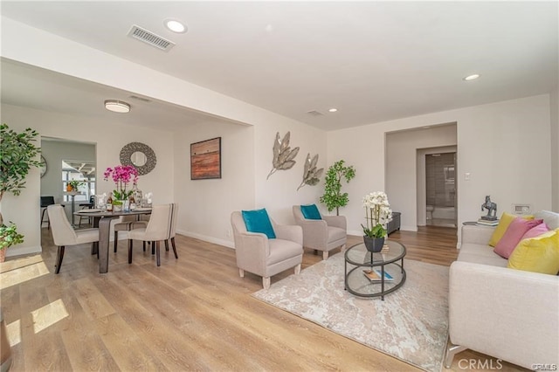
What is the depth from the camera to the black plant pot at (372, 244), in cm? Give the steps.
Edges: (363, 243), (384, 243)
Real span parallel to the image plane ≈ 22.1 cm
Apparent span = 384 - 363 = 21 px
Focal length ≈ 240 px
Depth = focal length * real span / apparent span = 240 * 22.1 / 21 = 252.6 cm
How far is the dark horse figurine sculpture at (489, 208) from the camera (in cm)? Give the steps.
Edges: (489, 195), (488, 220)
Real span parallel to the image plane ≈ 37.2 cm
Apparent span = sqrt((489 - 488)^2 + (220 - 195)^2) = 25 px
Depth = focal length * real span / apparent span = 240 * 37.2 / 25 = 357.1 cm
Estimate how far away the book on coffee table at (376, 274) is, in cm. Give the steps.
Edges: (364, 275), (390, 275)
Real span parallel to the image plane ≈ 29.8 cm
Apparent span = 390 - 364 = 26 px
Depth = focal length * real span / apparent span = 240 * 29.8 / 26 = 275.1 cm
